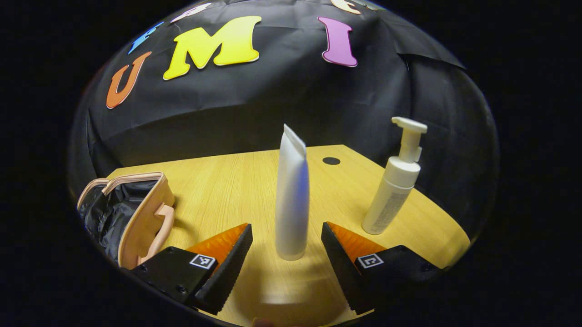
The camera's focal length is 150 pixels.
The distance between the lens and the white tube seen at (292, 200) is 10.2cm.
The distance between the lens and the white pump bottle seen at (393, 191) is 12.2cm.
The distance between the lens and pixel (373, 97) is 44.0cm.
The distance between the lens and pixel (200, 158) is 41.8cm.
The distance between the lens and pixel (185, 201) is 22.6cm.
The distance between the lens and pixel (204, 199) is 23.7cm.
